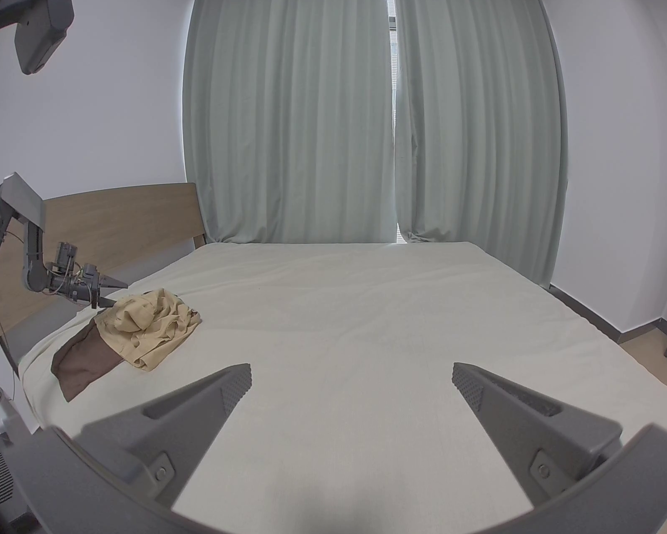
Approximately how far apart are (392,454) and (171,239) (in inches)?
61.24

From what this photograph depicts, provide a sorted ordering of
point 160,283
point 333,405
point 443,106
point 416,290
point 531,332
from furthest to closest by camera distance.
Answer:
point 443,106 → point 160,283 → point 416,290 → point 531,332 → point 333,405

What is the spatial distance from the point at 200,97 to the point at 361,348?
6.115ft

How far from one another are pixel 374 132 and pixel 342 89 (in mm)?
349

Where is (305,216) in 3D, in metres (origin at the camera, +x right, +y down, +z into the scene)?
(-0.194, -0.342, 1.470)

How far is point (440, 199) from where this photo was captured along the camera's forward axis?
4.117 ft

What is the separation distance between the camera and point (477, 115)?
101.5 cm

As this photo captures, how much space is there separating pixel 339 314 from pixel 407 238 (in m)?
0.957

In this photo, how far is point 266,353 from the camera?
0.498 meters

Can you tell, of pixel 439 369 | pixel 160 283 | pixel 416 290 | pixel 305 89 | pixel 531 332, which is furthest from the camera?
pixel 305 89

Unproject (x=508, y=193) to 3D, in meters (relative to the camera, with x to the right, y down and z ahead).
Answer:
(1.172, -0.493, 1.142)

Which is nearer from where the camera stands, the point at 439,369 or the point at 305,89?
the point at 439,369

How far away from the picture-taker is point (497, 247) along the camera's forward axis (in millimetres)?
1278

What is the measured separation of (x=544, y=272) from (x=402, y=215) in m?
1.304

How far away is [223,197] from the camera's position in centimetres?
145.4

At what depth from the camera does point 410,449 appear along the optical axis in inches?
10.22

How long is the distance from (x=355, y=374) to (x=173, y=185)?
5.125 ft

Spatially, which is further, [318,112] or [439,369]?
[318,112]

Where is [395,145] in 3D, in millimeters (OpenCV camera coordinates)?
(376, -754, 1202)

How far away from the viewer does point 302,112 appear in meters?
1.193

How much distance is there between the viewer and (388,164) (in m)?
1.243

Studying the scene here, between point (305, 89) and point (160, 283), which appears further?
point (305, 89)

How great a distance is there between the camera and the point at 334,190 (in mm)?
1367
